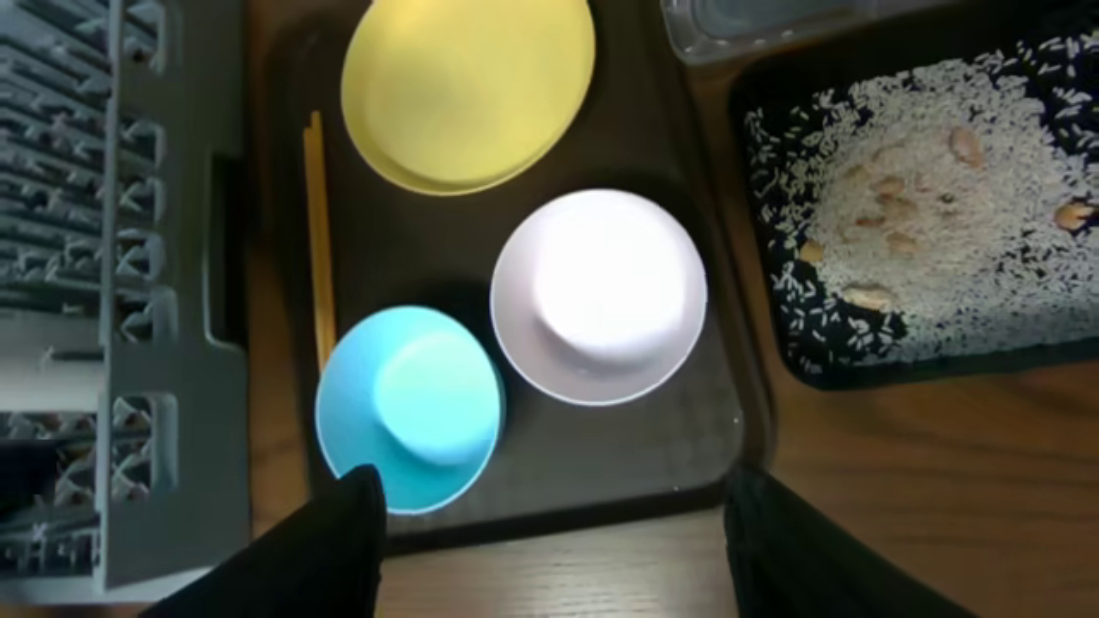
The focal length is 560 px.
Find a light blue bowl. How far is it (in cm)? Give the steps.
Location: (409, 393)
Edge pixels: (332, 355), (487, 460)
Span in pixels = sqrt((487 - 332)^2 + (460 - 355)^2) = 187 px
Real span: about 11.6 cm
Depth = focal length * real span / span in pixels = 560 * 11.6 / 187 = 34.7 cm
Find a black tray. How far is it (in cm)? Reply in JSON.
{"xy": [627, 462], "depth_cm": 33.7}
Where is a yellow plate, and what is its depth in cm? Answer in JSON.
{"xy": [467, 69], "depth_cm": 39.9}
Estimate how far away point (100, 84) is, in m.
0.48
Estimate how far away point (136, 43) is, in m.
0.37
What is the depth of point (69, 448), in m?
0.42
